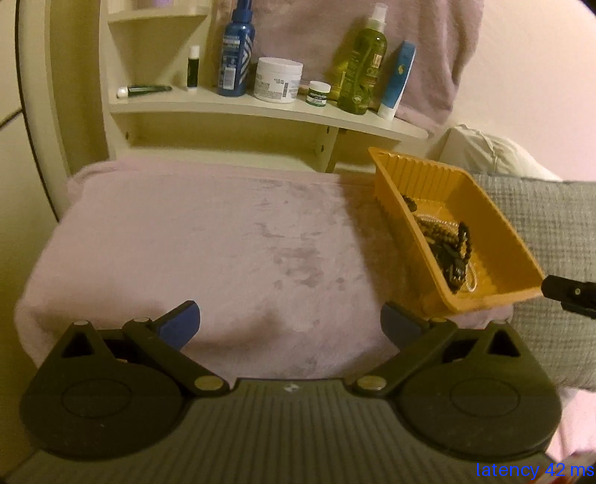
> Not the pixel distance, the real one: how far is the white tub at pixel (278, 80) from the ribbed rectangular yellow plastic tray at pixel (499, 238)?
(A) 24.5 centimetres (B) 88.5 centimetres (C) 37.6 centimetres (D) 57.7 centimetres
C
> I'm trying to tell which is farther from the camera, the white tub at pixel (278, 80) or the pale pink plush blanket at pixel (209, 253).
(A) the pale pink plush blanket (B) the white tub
B
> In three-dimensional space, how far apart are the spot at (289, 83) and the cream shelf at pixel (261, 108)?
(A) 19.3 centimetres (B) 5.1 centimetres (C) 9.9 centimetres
B
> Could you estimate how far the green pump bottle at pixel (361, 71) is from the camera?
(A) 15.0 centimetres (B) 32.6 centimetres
B
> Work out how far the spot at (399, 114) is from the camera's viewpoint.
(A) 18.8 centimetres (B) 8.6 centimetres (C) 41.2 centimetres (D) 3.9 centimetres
C
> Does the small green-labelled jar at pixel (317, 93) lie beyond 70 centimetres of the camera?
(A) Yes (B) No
B
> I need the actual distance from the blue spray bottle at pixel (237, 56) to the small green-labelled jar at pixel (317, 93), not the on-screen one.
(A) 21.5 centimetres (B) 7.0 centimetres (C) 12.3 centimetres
C
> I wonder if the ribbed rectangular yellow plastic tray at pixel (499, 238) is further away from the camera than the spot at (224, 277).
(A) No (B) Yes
B
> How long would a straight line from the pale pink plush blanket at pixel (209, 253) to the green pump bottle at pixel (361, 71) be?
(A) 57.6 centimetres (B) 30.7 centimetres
B
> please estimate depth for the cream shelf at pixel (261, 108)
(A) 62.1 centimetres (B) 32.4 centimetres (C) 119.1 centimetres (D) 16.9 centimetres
B
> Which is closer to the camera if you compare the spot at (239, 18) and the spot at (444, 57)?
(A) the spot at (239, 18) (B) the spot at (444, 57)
A
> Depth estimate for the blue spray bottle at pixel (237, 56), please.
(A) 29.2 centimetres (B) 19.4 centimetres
A
